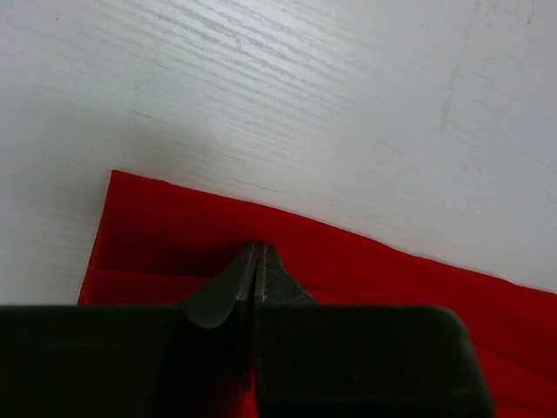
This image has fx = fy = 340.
farther from camera (point (501, 164) vs point (140, 295)):
Point (501, 164).
red cloth pixel:
(348, 261)
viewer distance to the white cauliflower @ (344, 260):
Not in frame.
